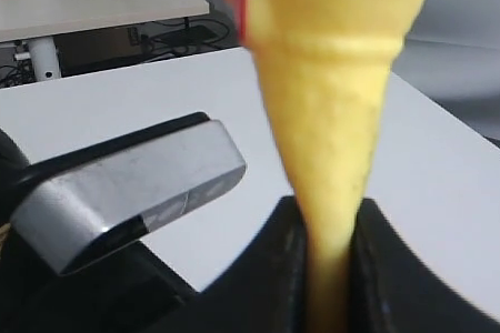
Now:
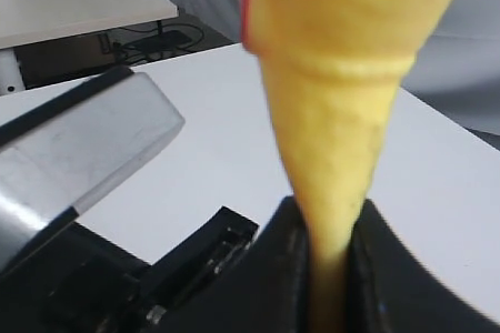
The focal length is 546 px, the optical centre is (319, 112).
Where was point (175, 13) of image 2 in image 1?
[206, 10]
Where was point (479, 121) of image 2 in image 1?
[496, 130]
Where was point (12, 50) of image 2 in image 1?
[52, 38]
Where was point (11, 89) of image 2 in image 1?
[49, 75]
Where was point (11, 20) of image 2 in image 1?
[51, 9]
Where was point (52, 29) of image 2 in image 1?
[89, 19]
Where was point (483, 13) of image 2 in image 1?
out of view
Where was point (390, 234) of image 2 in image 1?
on the gripper
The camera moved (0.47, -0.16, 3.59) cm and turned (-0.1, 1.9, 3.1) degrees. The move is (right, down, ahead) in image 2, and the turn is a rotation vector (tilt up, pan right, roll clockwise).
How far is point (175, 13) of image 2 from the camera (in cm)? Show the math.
In image 1: (206, 10)
Lens distortion: small
Corrected for the turn = (206, 10) rotated by (0.1, -1.9, -3.1) degrees = (182, 15)
Parallax in x = 182 - 175 = 7 px, too small to triangulate
Estimated depth: about 134.8 cm
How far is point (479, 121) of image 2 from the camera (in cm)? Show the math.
In image 1: (496, 130)
Lens distortion: small
Corrected for the turn = (496, 130) rotated by (0.1, -1.9, -3.1) degrees = (477, 120)
Parallax in x = 477 - 479 = -2 px, too small to triangulate
Estimated depth: about 106.5 cm
